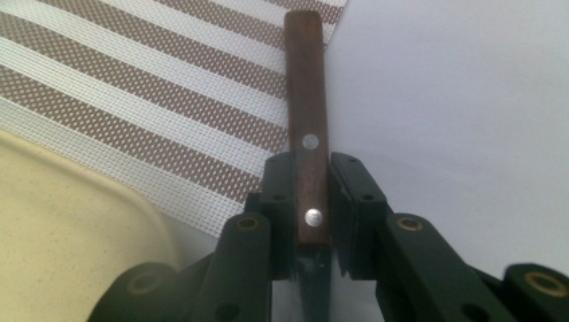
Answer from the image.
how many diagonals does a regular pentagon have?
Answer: a regular pentagon has five diagonals.
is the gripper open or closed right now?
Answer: mostly closed, around a handle
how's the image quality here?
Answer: it's a bit hazy and soft, but the main things are still easy to make out.
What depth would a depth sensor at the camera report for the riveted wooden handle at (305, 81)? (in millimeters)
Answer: 93
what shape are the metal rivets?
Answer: they're small and round.
